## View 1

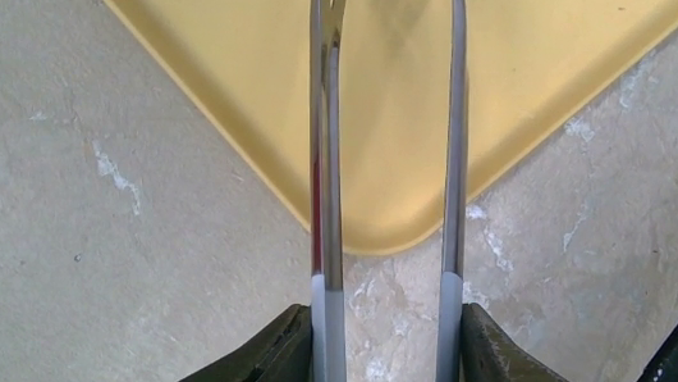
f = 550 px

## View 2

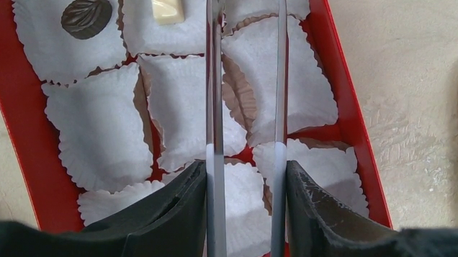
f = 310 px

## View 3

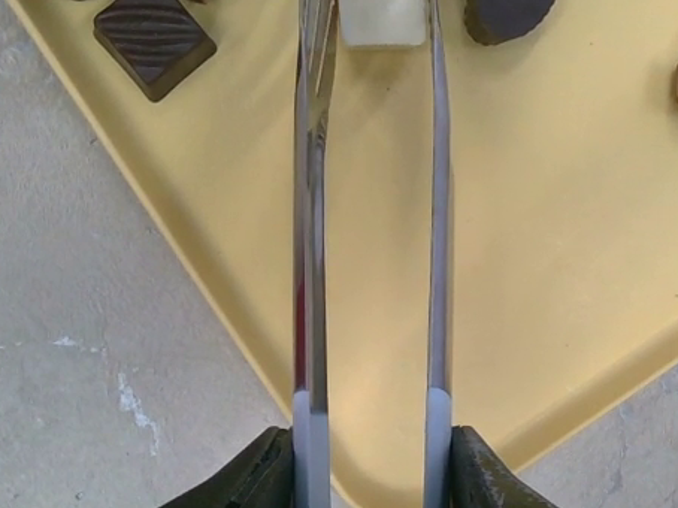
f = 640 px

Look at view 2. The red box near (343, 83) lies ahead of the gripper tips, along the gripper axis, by 0.062 meters.
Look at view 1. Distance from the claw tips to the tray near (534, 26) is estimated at 0.135 meters.
